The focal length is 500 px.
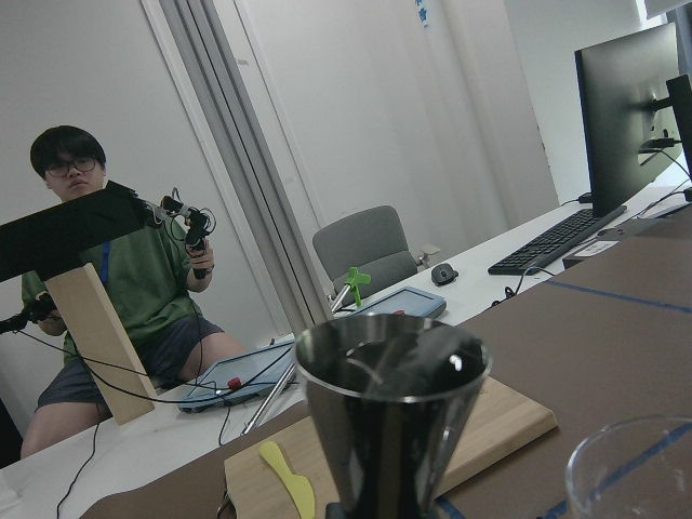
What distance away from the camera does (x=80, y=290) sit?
1.190 meters

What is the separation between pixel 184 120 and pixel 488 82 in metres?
1.497

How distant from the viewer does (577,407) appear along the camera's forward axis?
0.516m

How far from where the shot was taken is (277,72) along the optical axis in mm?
2580

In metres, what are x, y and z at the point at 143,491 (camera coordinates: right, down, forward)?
(-0.271, 0.306, 0.670)

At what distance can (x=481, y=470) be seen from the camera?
47.7 cm

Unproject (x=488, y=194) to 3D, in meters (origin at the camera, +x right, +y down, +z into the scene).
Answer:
(0.755, -0.365, 2.683)

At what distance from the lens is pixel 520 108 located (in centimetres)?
234.9

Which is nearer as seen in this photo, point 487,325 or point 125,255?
point 487,325

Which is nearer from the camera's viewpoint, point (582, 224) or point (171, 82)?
point (582, 224)

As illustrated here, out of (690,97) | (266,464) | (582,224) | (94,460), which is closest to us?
(266,464)

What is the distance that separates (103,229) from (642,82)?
123.6 centimetres

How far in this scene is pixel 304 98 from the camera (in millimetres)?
2637

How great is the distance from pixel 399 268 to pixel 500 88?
99.5 centimetres

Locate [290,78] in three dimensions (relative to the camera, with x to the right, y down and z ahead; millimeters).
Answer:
(-291, -953, 2603)

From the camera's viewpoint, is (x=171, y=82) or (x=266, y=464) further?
(x=171, y=82)

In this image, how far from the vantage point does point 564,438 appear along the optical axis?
18.83 inches

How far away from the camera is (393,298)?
1.298 meters

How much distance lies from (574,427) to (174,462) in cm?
74.6

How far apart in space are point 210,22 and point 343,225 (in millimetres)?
1762

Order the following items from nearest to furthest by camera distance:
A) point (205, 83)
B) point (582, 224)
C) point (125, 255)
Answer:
point (205, 83), point (582, 224), point (125, 255)

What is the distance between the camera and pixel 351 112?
2.728 metres

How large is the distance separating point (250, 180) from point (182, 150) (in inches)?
77.59
